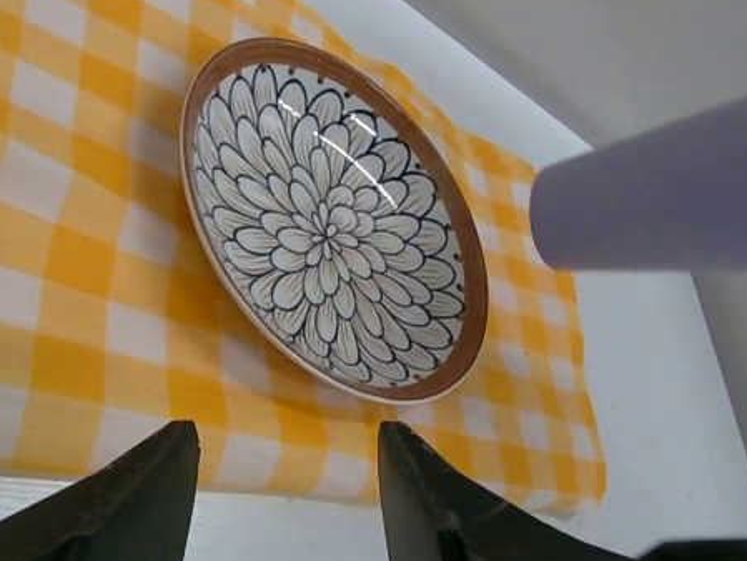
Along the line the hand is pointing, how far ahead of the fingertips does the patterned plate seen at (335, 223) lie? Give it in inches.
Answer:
8.3 inches.
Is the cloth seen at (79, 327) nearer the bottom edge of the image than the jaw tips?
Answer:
No.
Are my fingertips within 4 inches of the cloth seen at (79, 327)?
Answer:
No.
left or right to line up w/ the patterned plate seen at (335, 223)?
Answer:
Right.
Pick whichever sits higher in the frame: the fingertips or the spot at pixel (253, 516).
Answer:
The fingertips.
